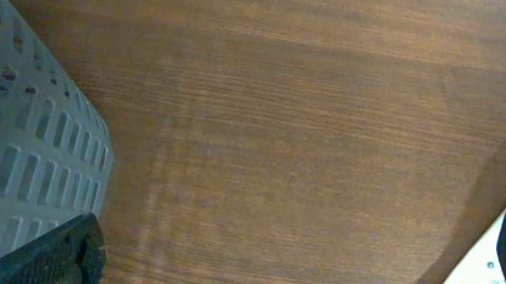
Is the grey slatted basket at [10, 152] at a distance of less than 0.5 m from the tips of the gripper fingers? yes
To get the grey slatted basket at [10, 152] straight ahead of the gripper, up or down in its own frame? down
